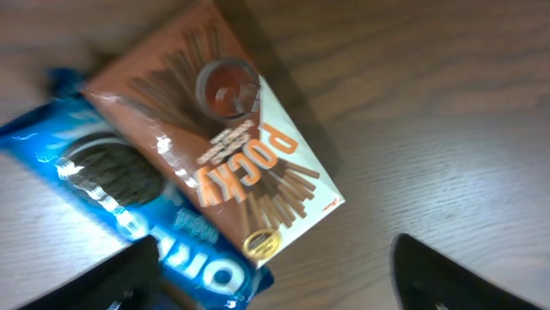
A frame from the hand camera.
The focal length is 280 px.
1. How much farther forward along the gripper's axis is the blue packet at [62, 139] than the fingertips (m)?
Roughly 0.044 m ahead of the tips.
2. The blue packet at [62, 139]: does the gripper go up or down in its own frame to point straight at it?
The gripper should go up.
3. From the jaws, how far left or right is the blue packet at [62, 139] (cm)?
It's 9.5 cm left.
